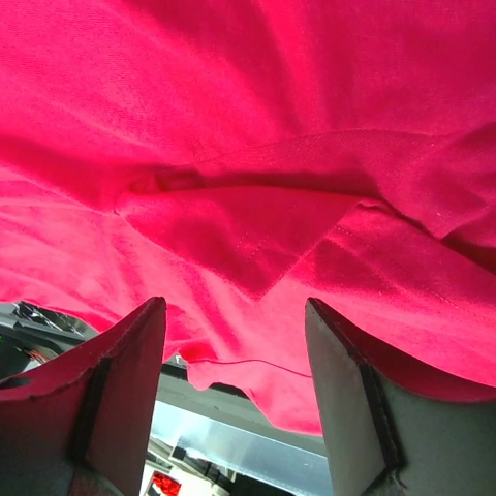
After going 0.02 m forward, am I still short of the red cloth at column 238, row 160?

yes

